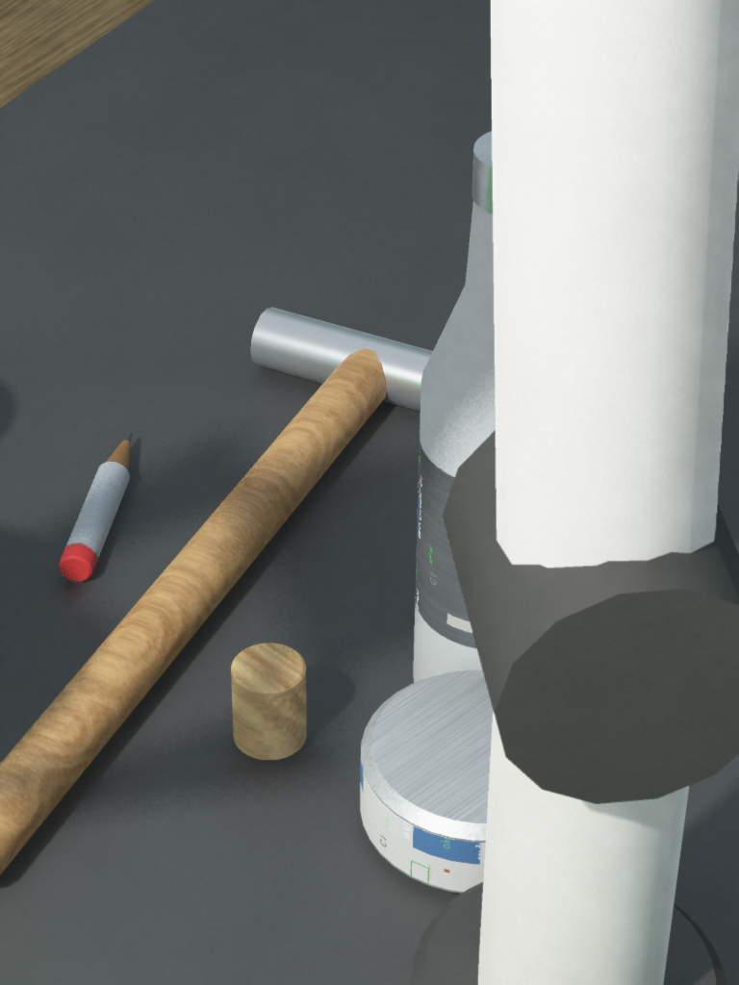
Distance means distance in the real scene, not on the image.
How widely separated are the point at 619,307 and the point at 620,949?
0.23 metres

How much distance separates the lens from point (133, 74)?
4.200 ft

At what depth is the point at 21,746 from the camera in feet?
2.73

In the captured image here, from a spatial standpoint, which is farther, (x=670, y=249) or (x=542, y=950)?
(x=542, y=950)

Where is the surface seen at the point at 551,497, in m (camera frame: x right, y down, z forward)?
(0.046, 0.001, 0.589)

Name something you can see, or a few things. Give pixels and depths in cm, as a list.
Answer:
- marker (96,516): 95.4 cm
- hammer (209,555): 91.7 cm

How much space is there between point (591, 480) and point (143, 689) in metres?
0.33

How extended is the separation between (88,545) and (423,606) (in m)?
0.16

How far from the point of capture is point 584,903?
67.5 centimetres

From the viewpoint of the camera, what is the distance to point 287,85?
4.174 ft

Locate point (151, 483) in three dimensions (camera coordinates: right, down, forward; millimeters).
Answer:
(-93, -4, 993)

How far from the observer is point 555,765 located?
0.62 meters

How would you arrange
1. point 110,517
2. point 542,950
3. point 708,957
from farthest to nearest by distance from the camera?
point 110,517
point 708,957
point 542,950

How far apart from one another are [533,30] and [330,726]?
0.41 m

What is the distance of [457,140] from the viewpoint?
48.25 inches

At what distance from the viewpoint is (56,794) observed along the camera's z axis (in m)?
0.83

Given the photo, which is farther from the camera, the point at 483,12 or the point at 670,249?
the point at 483,12

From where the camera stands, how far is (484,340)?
78.3cm
